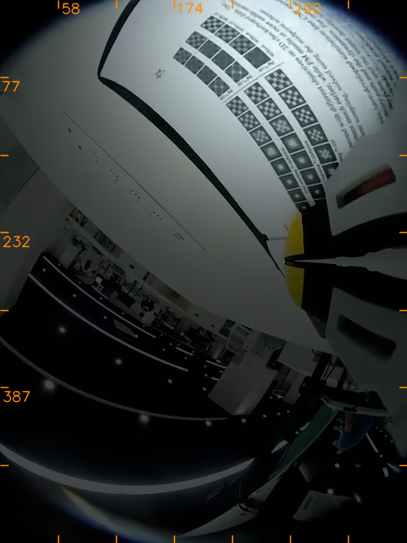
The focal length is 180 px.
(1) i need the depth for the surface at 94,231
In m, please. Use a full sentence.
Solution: The z-distance from the camera to the surface at 94,231 is 4.00 m.
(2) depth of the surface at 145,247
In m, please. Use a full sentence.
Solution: From the viewpoint of this photo, the surface at 145,247 is 0.48 m away.
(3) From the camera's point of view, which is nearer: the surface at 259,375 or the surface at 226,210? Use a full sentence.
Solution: For the surface at 259,375 versus the surface at 226,210, closer to the camera is the surface at 226,210.
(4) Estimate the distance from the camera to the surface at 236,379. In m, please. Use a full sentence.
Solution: Relative to the camera, the surface at 236,379 sits at a depth of 3.75 m.
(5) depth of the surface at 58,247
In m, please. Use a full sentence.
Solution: Measured from the camera, the surface at 58,247 is 5.20 m away.
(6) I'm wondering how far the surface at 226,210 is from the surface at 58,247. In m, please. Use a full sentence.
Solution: The straight-line distance between the surface at 58,247 and the surface at 226,210 is 7.73 m.
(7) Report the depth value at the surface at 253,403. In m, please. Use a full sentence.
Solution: Along the camera's viewing axis, the surface at 253,403 is 3.48 m out.
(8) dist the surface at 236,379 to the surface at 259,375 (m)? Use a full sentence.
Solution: In the real scene, the surface at 236,379 and the surface at 259,375 are separated by 0.63 m, point to point.
